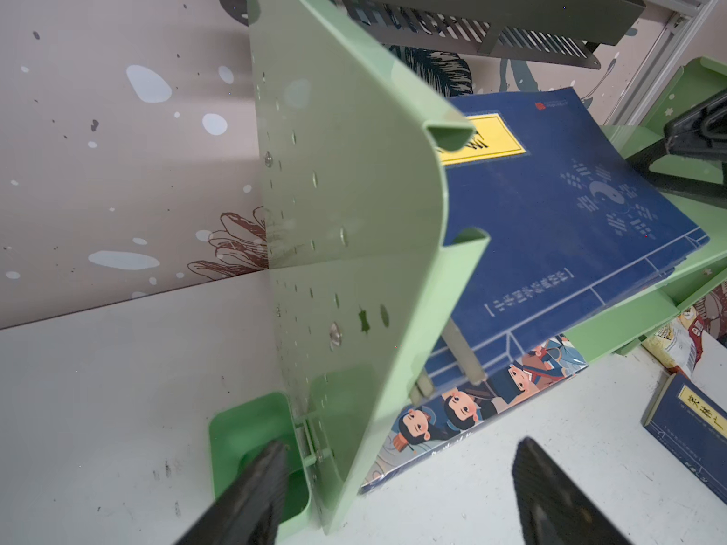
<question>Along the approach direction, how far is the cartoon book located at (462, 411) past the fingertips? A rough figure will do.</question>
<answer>Looks like 11 cm.</answer>
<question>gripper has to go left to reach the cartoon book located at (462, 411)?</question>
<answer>no</answer>
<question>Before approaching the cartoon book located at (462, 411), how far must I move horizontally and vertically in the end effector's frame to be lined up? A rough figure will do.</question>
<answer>It's 5 cm right and 11 cm down.</answer>
